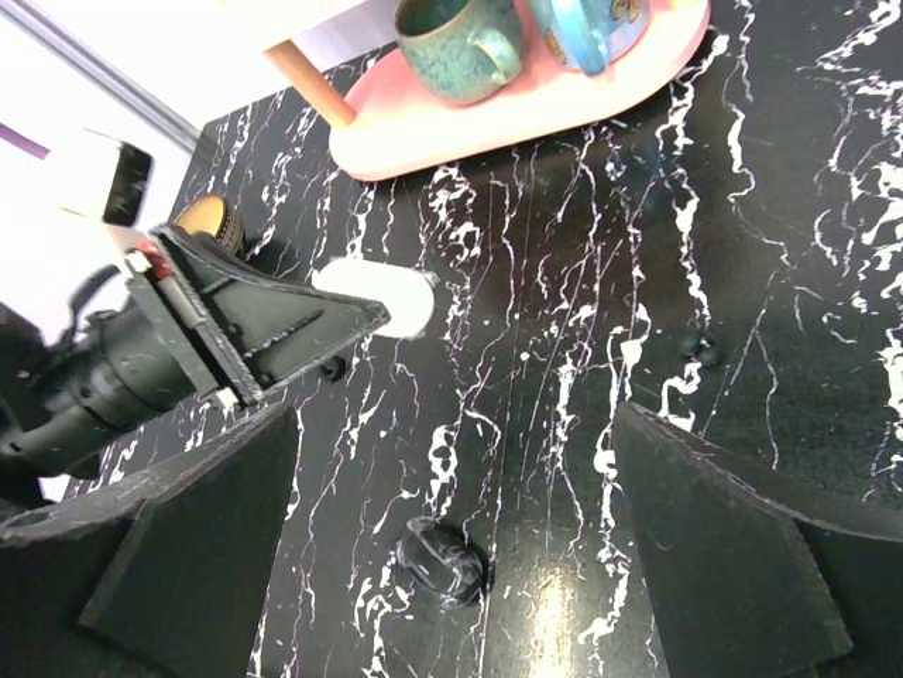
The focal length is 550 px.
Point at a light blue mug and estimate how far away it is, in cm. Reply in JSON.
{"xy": [587, 34], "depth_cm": 38.0}
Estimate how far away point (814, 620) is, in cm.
6.5
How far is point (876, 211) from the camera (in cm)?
33.6
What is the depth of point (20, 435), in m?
0.275
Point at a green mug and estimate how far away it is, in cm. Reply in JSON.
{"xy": [459, 45], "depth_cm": 45.3}
